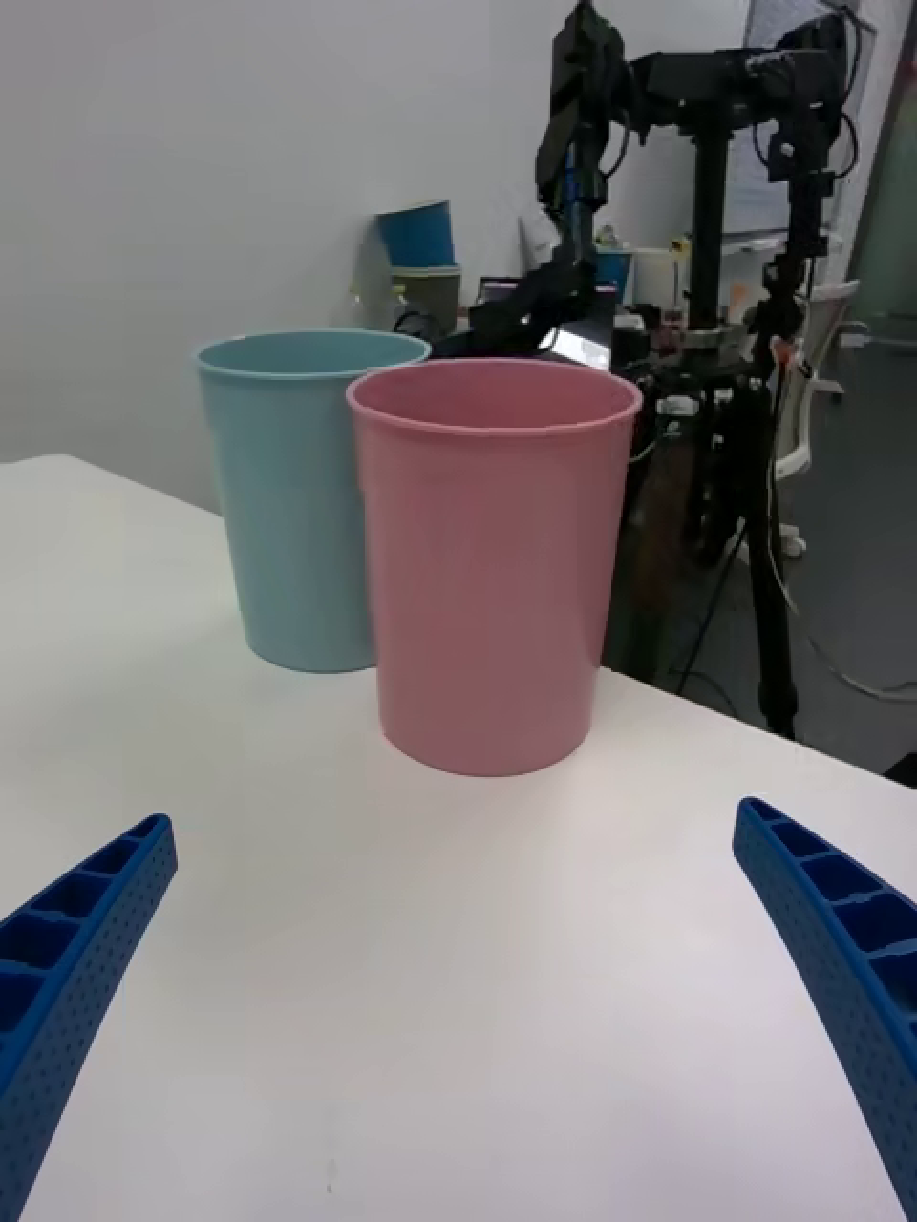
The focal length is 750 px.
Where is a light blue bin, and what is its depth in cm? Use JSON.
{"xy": [287, 499], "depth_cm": 49.4}
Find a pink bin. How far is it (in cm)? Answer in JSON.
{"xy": [493, 575], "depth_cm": 39.4}
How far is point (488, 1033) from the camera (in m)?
0.325
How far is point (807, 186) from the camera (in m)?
0.831
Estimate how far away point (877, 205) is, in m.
5.825
